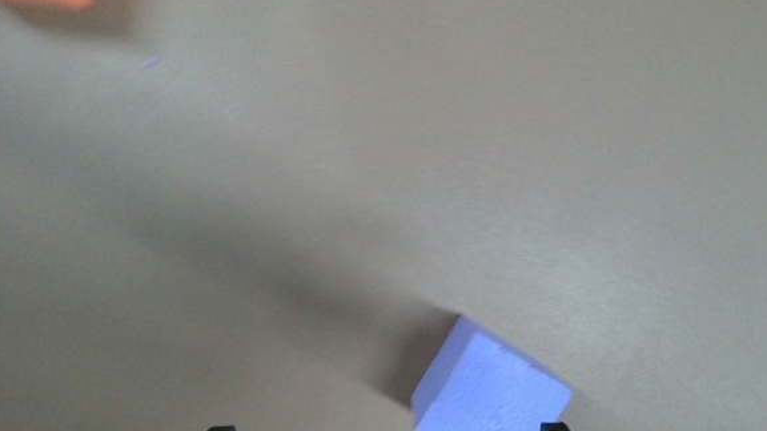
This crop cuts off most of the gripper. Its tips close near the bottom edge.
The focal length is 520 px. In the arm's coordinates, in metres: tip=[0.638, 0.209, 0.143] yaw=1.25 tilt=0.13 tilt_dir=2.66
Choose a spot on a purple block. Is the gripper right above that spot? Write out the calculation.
Purple block: pixel (484, 397)
Spot straight below the gripper: (398, 344)
Offset right in the picture ≈ 0.042 m
Offset up in the picture ≈ -0.016 m
Picture right, in the arm's axes = (cos(yaw), sin(yaw)) = (cos(1.25), sin(1.25)) = (0.315, 0.949)
Picture up, in the arm's axes = (-sin(yaw), cos(yaw)) = (-0.949, 0.315)
Move = offset right · picture right + offset up · picture up = 0.042 · (0.315, 0.949) + (-0.016) · (-0.949, 0.315) = (0.028, 0.035) m
New position = tip + move = (0.638, 0.209) + (0.028, 0.035) = (0.666, 0.244) m
Length of the move = √(0.028² + 0.035²) = 0.045 m
Lined up (within 0.02 m)? 0.045 ≥ 0.02, so no
